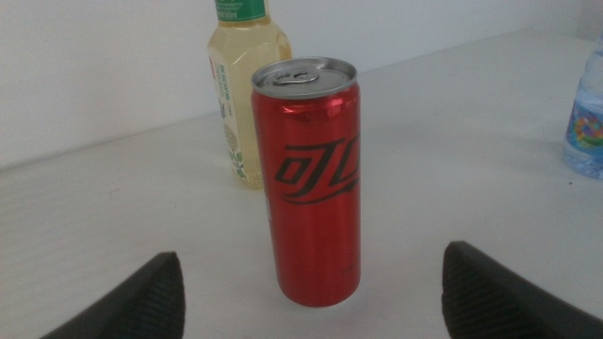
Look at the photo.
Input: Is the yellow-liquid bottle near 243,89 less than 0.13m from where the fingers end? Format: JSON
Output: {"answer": false}
